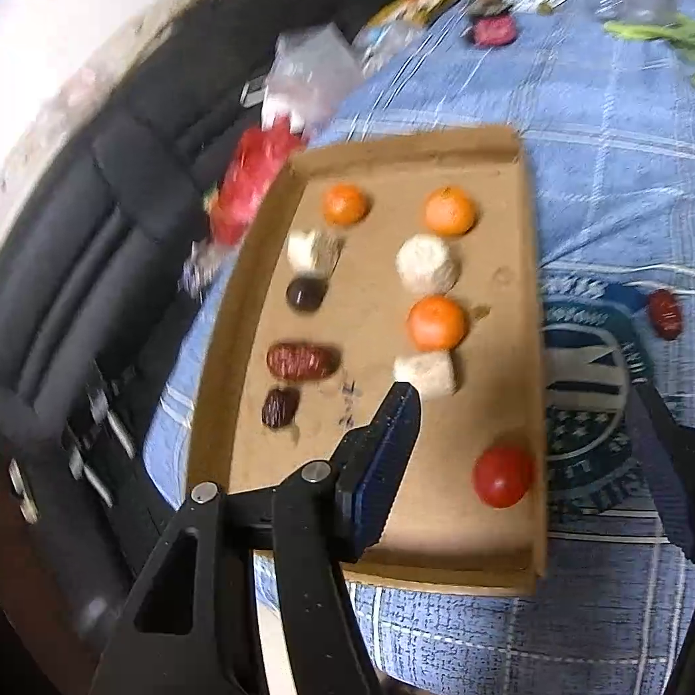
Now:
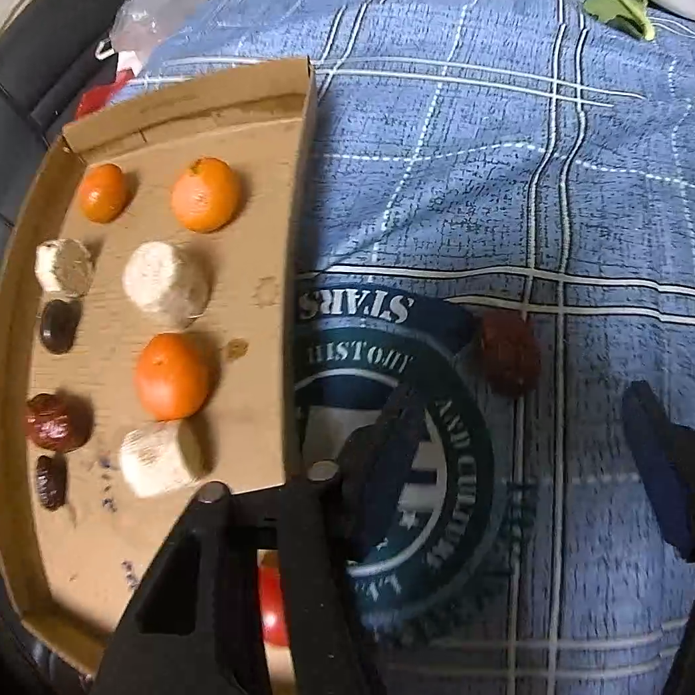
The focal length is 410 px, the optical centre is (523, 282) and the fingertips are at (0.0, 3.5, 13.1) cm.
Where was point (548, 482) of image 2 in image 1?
[690, 396]
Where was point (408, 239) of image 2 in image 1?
[598, 248]
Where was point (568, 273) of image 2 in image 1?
out of view
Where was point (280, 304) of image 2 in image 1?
[520, 284]
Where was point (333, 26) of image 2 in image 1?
[512, 98]
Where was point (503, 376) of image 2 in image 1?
[663, 330]
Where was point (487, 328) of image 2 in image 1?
[652, 300]
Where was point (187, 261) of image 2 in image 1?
[449, 252]
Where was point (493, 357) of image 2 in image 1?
[656, 318]
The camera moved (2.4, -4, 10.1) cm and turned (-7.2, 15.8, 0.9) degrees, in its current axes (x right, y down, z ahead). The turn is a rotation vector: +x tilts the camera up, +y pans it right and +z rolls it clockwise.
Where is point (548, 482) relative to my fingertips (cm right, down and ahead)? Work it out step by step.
Match in image 1: (690, 396)
Lens distortion: large, but it has little effect on this depth
Corrected for the turn = (690, 396) rotated by (7.2, -15.8, -0.9) degrees = (567, 335)
Parallax in y = 335 - 482 = -147 px
Pixels from centre = 335 - 282 = 53 px
Depth = (focal length * move down - pixels from centre * move ahead) / parallax = (410 * (-4) - 53 * 10.1) / (-147) = (-1640 - 535.3) / (-147) = -2175.3 / (-147) = 14.8 cm
Right of the camera ~ 1.0 cm
Down from the camera ~ 7.9 cm
From the fingertips = (right, down, depth) - fingertips = (1.0, 7.9, 14.8) - (0.0, 3.5, 13.1) = (1.0, 4.4, 1.7) cm
Between the fingers? no
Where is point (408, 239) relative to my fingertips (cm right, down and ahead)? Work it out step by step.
Match in image 1: (598, 248)
Lens distortion: small
Corrected for the turn = (598, 248) rotated by (7.2, -15.8, -0.9) degrees = (483, 195)
Parallax in x = 483 - 408 = 75 px
Pixels from centre = 483 - 523 = -40 px
Depth = (focal length * move right - pixels from centre * move ahead) / parallax = (410 * 2.4 - (-40) * 10.1) / 75 = (984 - (-404)) / 75 = 1388 / 75 = 18.5 cm
Right of the camera ~ -5.4 cm
Down from the camera ~ -2.0 cm
From the fingertips = (right, down, depth) - fingertips = (-5.4, -2.0, 18.5) - (0.0, 3.5, 13.1) = (-5.4, -5.5, 5.4) cm
Between the fingers? no
